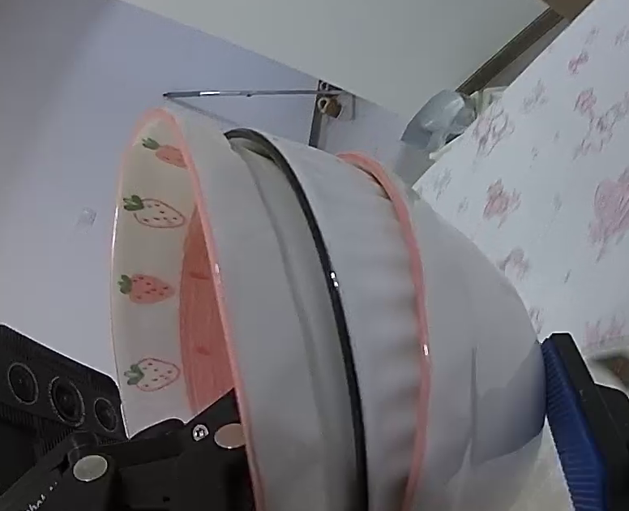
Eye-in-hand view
Q1. Which object lies further away from the lens, point <23, 64> or point <350, 27>?
A1. Point <23, 64>

Q2. Would point <88, 325> be farther from the viewpoint than point <166, 302>?
A2. Yes

Q3. How far away from the viewer does point <327, 275> sit in metres?
A3. 0.08 meters

